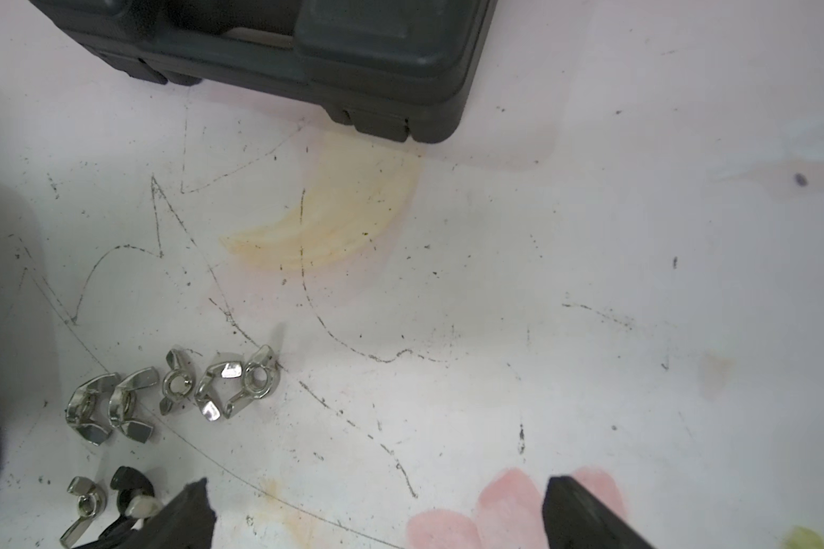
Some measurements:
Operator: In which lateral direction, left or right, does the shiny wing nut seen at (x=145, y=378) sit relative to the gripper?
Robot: left
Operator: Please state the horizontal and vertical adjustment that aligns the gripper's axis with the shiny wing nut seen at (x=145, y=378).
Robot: left: 0.135 metres; down: 0.045 metres
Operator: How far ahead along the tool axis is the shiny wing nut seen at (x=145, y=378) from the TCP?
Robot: 0.101 metres
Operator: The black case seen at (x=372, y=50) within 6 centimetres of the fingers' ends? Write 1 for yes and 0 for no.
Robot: 0
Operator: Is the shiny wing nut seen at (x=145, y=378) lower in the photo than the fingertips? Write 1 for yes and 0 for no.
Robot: 0
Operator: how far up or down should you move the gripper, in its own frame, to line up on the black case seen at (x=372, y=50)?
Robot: up: 0.105 metres
